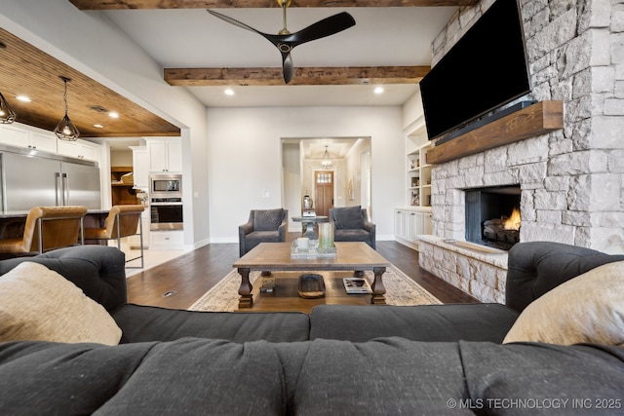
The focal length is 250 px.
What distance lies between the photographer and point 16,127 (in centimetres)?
468

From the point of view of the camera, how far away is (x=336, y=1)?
8.73ft

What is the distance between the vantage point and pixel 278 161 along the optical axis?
5.86 meters

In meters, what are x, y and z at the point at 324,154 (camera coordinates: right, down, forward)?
(0.50, -2.21, 10.37)

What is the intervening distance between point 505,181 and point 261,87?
428 centimetres

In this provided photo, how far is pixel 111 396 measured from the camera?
1.24ft

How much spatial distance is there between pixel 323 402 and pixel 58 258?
1379 millimetres

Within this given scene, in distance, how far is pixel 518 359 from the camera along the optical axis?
15.9 inches

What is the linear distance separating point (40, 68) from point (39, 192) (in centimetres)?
290

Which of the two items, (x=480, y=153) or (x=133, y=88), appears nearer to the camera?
(x=480, y=153)

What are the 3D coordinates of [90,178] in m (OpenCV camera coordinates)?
(-5.21, -0.69, 5.91)

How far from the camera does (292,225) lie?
6.76 metres

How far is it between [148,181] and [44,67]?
2.55 metres

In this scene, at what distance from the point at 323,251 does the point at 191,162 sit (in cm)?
395

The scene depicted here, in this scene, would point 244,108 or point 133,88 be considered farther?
point 244,108

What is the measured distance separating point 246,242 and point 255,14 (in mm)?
2956

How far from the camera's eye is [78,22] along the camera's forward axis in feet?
8.68

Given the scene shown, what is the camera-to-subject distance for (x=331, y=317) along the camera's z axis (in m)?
1.15

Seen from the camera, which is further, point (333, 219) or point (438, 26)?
point (333, 219)

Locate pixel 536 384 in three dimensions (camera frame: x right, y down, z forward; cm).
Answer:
(32, 25, 35)

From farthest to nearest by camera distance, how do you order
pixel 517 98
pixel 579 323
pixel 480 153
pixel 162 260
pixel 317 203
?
1. pixel 317 203
2. pixel 162 260
3. pixel 480 153
4. pixel 517 98
5. pixel 579 323

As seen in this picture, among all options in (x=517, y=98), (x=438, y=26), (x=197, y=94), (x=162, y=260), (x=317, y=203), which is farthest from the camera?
(x=317, y=203)

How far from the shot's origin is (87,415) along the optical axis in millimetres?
340
